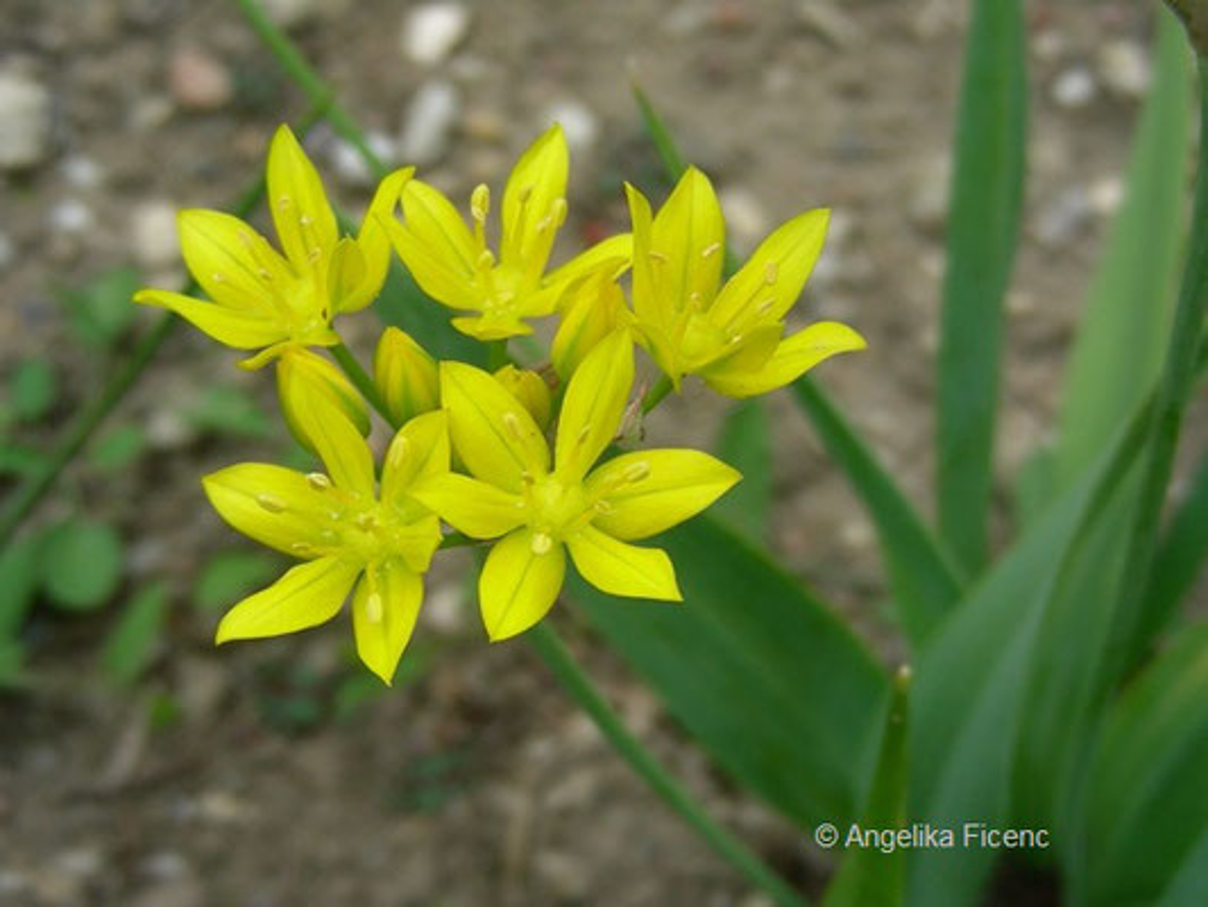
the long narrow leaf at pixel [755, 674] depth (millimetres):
196
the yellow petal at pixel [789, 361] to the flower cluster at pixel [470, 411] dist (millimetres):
24
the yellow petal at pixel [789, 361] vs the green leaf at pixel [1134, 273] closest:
yellow petal
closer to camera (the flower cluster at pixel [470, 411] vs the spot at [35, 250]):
flower cluster at pixel [470, 411]
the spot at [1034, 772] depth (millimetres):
209
